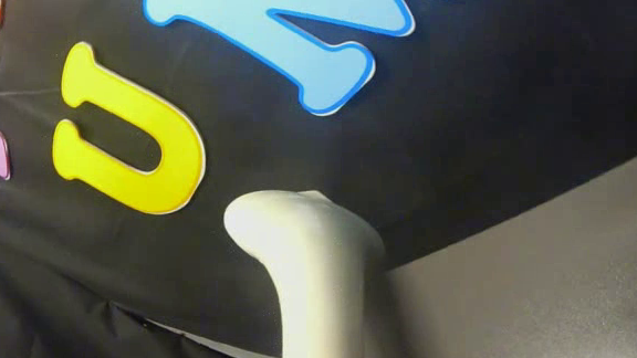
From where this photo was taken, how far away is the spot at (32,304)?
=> 0.749 m
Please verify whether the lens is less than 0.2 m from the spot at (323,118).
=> No
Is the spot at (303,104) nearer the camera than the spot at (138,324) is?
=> Yes
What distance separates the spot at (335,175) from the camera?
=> 0.478 m
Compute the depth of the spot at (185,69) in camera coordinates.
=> 0.412 m
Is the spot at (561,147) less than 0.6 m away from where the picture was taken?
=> Yes
